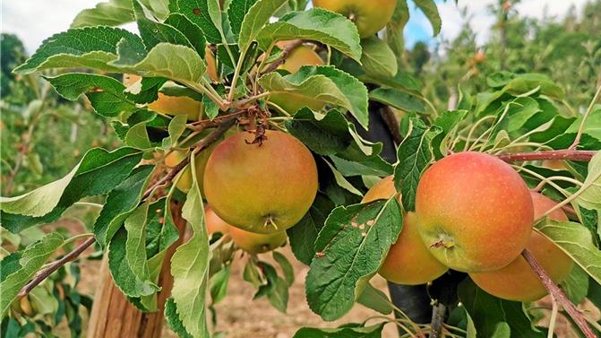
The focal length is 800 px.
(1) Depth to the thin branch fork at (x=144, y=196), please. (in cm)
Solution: roughly 51.8 centimeters
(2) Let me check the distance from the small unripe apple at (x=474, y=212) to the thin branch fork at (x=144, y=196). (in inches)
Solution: roughly 8.3 inches
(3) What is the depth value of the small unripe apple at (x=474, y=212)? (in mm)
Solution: roughly 459 millimeters
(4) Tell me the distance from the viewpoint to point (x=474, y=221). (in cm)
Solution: roughly 45.7 centimeters
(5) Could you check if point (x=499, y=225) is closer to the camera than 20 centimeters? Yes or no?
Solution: no
